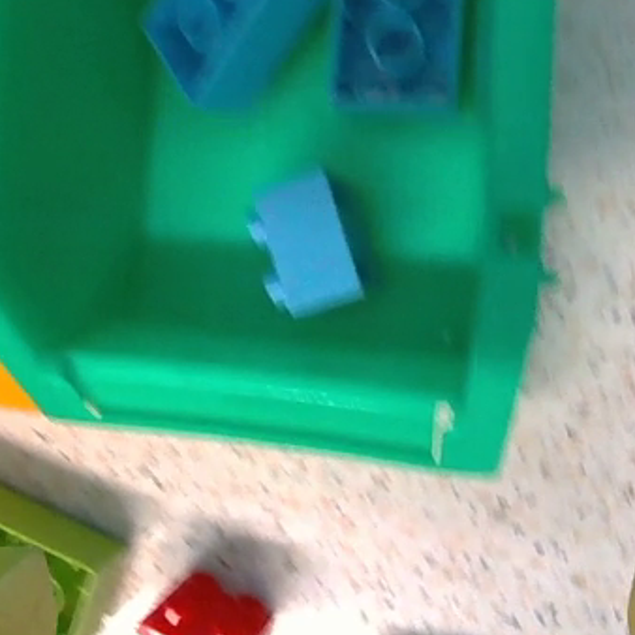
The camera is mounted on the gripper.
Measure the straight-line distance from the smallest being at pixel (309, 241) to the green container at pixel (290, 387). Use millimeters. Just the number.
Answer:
36
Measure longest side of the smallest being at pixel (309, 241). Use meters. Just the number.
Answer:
0.033
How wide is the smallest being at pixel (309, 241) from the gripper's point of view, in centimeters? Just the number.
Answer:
2.0
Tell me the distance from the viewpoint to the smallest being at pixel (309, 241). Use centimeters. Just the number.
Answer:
17.9
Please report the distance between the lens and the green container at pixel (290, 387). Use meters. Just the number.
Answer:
0.171
